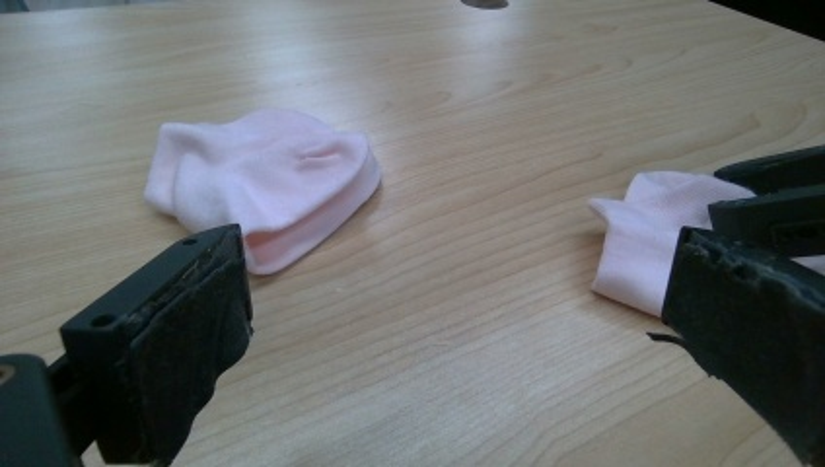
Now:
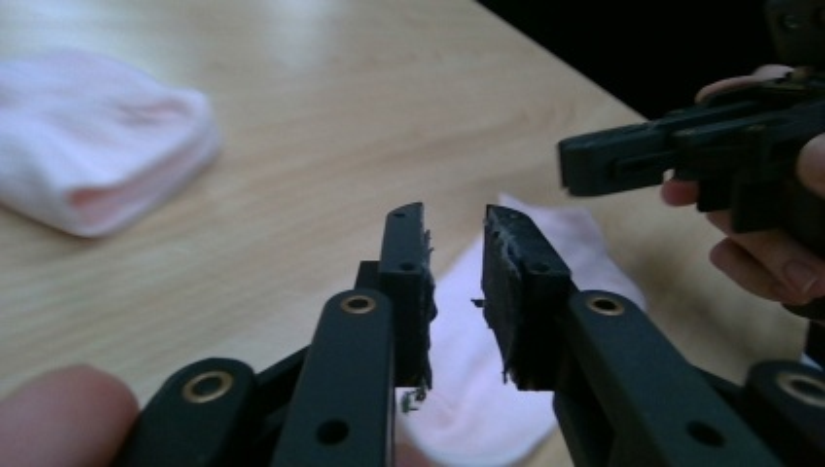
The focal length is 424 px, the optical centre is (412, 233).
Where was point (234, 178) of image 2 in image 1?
[393, 214]
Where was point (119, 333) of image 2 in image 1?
[275, 370]
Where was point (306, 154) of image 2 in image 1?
[467, 186]
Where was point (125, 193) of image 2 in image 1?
[294, 234]
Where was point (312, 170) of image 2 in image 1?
[472, 203]
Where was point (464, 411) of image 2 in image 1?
out of view
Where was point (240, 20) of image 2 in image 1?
[413, 59]
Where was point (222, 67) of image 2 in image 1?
[393, 106]
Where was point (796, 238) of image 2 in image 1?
out of view
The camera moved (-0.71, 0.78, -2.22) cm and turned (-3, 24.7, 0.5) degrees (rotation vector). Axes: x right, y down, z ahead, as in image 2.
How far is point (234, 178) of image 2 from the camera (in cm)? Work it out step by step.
Match in image 1: (393, 214)
Lens distortion: small
Corrected for the turn = (393, 214) rotated by (3, -24.7, -0.5) degrees = (193, 189)
Disparity in x = 193 − 234 = -41 px
Pixels from centre = 193 − 412 = -219 px
Depth = (focal length × move right − pixels from centre × move ahead) / disparity = (424 × (-0.71) − (-219) × (-2.22)) / (-41) = (-301.04 − 486.18) / (-41) = -787.22 / (-41) = 19.2 cm
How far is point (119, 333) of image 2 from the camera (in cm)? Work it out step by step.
Match in image 1: (275, 370)
Lens distortion: small
Corrected for the turn = (275, 370) rotated by (3, -24.7, -0.5) degrees = (29, 383)
Disparity in x = 29 − 119 = -90 px
Pixels from centre = 29 − 412 = -383 px
Depth = (focal length × move right − pixels from centre × move ahead) / disparity = (424 × (-0.71) − (-383) × (-2.22)) / (-90) = (-301.04 − 850.26) / (-90) = -1151.3 / (-90) = 12.8 cm
